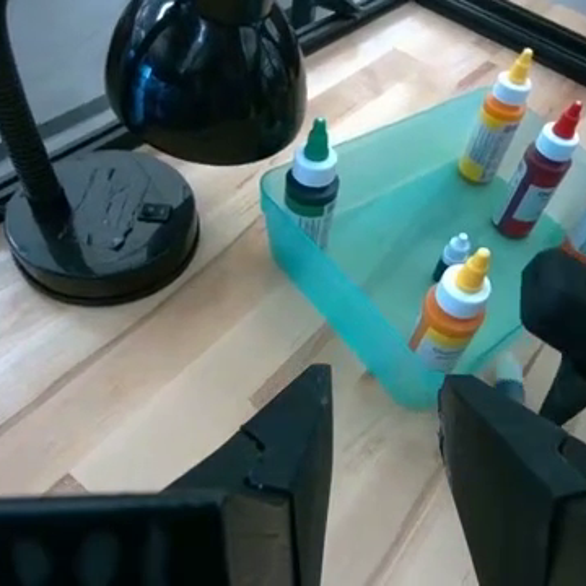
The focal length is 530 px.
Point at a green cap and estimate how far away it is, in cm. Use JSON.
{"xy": [316, 148], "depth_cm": 32.6}
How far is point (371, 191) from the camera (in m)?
0.451
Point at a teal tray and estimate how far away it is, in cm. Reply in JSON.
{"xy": [407, 202], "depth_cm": 45.0}
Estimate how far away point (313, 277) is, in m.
0.352
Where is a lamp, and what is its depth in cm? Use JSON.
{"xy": [204, 70], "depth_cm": 28.8}
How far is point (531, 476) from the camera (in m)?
0.066
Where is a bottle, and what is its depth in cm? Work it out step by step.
Position in the image: (544, 165)
Edges: (503, 233), (580, 104)
Span in the image = sqrt((580 - 503)^2 + (233 - 104)^2) = 150 px
Physical span: about 11.1 cm
Distance = focal length * physical span / span in the image = 530 * 11.1 / 150 = 39.2 cm
